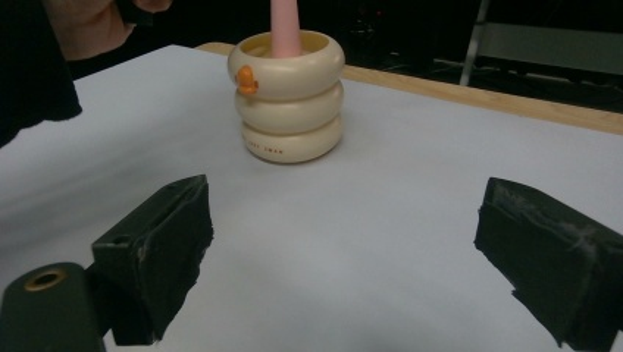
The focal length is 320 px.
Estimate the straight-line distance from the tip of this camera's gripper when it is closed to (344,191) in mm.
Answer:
159

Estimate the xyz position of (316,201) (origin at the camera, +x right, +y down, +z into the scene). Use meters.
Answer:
(0.005, 0.021, 0.261)

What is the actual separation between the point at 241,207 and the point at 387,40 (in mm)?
1955

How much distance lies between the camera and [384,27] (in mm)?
1873

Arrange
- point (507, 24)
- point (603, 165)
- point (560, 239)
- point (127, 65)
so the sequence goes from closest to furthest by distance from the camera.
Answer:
point (560, 239) < point (603, 165) < point (127, 65) < point (507, 24)

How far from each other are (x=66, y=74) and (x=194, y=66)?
0.360 metres

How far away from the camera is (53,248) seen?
237mm

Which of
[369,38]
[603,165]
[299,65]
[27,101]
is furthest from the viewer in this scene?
[369,38]

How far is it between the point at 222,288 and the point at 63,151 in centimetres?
26.6

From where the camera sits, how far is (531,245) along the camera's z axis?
73 mm

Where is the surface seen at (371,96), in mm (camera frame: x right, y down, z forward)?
(76, -101, 403)

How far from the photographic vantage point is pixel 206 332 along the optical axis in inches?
7.20

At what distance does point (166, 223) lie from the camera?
68 millimetres

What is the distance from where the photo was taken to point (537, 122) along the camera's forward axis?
337 millimetres

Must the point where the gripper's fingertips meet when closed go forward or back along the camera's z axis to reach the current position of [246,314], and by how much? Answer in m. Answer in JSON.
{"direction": "forward", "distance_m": 0.078}

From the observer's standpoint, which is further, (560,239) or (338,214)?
(338,214)

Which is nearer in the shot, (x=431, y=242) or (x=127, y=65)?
(x=431, y=242)

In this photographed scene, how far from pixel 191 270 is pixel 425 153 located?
0.879 feet

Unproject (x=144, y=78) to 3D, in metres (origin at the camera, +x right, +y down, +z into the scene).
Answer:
(-0.254, -0.149, 0.487)

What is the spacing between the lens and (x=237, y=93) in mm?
283

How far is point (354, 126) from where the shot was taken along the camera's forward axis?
1.139 ft

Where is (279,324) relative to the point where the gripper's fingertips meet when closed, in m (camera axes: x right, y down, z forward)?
(-0.027, 0.080, 0.072)

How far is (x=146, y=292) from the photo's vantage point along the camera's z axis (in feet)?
0.203

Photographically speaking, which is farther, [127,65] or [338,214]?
[127,65]

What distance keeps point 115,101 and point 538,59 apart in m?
1.625

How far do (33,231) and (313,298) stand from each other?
0.760 ft

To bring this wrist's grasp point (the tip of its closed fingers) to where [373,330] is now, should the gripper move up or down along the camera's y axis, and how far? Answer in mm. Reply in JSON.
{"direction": "down", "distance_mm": 81}
